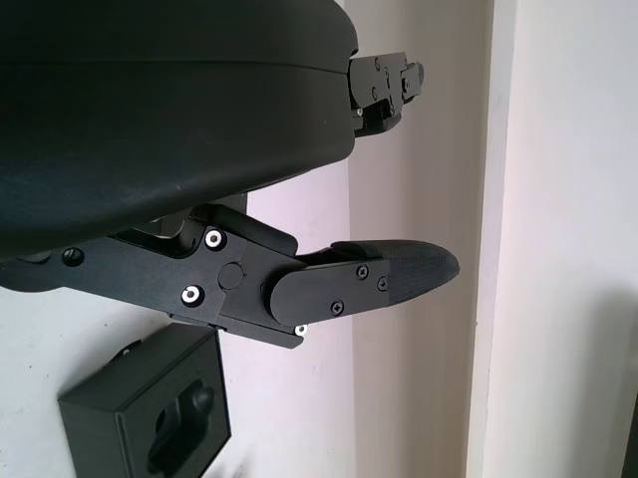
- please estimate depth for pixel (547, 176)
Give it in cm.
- 58 centimeters
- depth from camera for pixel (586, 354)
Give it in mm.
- 608 millimeters
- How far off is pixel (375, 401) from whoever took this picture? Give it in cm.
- 76 centimeters
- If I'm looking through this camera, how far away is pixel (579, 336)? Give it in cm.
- 61 centimeters
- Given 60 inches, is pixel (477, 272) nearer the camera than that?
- Yes
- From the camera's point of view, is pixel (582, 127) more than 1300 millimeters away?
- No
